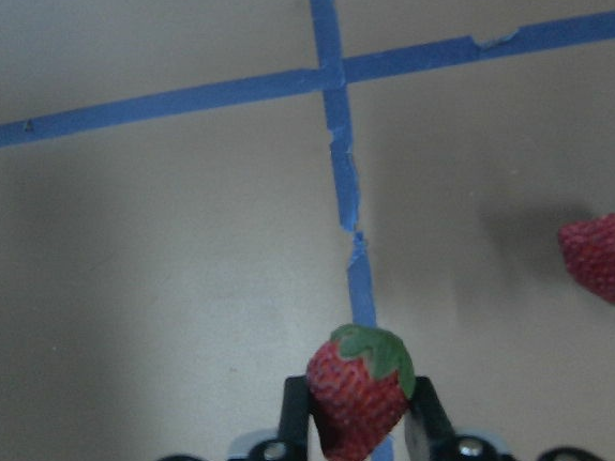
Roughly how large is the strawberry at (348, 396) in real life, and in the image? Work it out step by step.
Actual size ≈ 3.6 cm
Edge pixels: (318, 431), (398, 338)
Size in pixels = √((398 - 318)² + (431 - 338)²) = 123 px
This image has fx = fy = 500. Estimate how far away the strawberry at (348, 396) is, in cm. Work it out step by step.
Depth = focal length × actual size / size in pixels = 500 × 3.6 / 123 = 14.6 cm
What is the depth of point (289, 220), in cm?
20.5
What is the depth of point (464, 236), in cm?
19.4
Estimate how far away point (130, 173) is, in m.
0.215
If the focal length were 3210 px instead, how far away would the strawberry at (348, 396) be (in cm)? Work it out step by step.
Depth = focal length × actual size / size in pixels = 3210 × 3.6 / 123 = 94.0 cm
